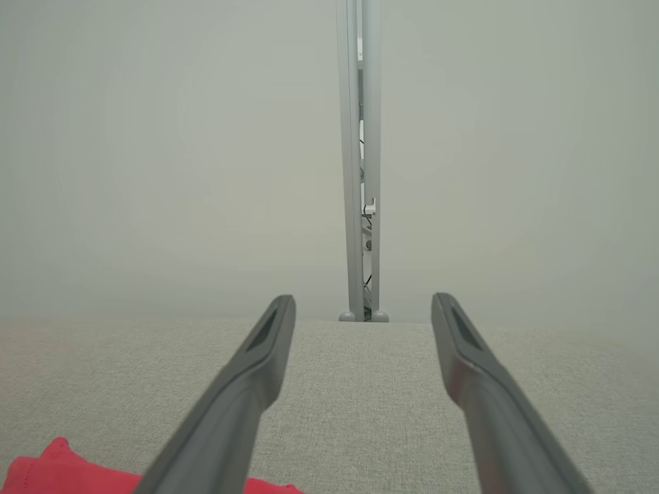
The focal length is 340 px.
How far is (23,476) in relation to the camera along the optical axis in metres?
0.21

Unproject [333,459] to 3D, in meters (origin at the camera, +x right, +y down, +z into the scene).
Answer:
(0.002, 0.161, 0.245)

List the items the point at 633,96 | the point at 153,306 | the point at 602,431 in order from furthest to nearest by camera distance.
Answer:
the point at 153,306, the point at 633,96, the point at 602,431

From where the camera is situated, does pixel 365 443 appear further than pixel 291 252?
No

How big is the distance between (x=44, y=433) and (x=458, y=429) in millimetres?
353

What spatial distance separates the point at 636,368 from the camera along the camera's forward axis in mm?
345

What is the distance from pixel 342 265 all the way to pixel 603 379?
513mm

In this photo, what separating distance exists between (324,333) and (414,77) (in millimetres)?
490

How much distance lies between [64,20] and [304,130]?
487mm

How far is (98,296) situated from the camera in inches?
33.80

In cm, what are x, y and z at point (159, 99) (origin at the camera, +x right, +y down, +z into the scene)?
(-32.8, -28.5, 70.5)

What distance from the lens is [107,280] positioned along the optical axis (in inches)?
33.16

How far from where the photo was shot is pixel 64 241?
0.83 m

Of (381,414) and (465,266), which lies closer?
(381,414)

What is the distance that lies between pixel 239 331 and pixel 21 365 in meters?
0.25

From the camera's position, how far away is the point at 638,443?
24.1 centimetres

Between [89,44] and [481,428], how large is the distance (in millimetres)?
895

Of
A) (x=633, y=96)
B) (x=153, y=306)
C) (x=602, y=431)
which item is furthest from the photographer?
(x=153, y=306)

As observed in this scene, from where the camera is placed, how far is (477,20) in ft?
1.92

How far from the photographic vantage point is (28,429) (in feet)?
0.97

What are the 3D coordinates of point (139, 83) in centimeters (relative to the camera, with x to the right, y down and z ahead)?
(-36.4, -31.3, 70.1)

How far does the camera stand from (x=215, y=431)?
0.204ft

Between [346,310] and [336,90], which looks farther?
[346,310]
